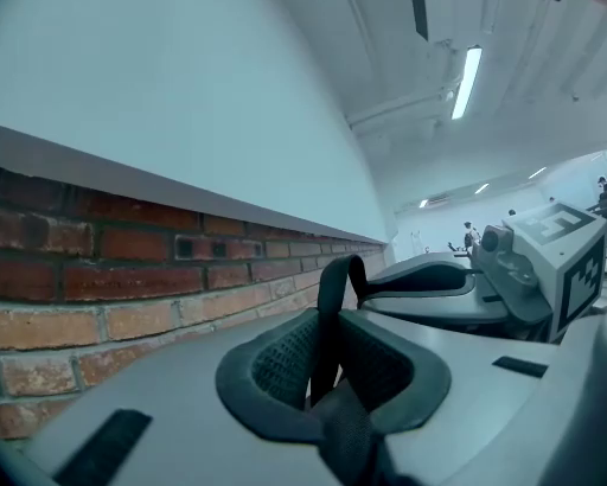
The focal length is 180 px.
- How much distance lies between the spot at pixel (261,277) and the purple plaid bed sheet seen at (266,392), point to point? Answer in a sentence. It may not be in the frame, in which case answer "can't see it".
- can't see it
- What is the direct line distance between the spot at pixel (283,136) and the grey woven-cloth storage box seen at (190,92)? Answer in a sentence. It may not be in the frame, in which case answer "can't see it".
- can't see it
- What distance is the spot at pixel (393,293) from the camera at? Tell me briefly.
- Close to 0.123 meters.
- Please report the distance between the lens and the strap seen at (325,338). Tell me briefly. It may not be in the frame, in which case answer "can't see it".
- 0.104 meters, roughly.
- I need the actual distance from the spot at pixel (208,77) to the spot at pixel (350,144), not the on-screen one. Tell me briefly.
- About 1.524 meters, straight-line.
